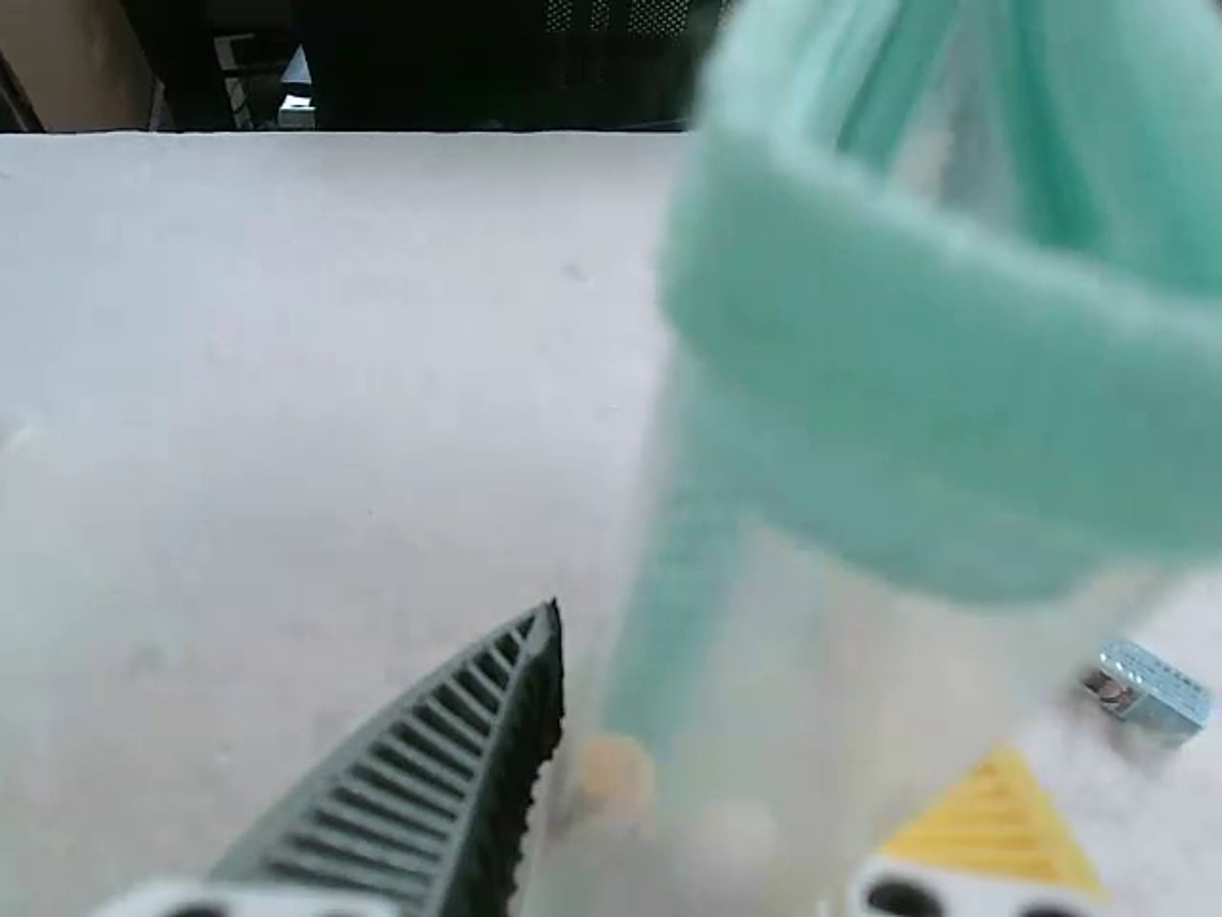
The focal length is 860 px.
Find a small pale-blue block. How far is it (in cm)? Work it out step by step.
Position in the image: (1146, 684)
Endpoints: (1130, 725), (1167, 663)
Span in pixels = sqrt((1167 - 1130)^2 + (725 - 663)^2) = 72 px
Actual span ≈ 2.2 cm
Depth = focal length * actual span / span in pixels = 860 * 2.2 / 72 = 26.3 cm
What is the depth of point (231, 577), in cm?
26.2
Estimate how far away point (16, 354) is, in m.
0.32
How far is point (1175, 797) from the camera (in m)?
0.24
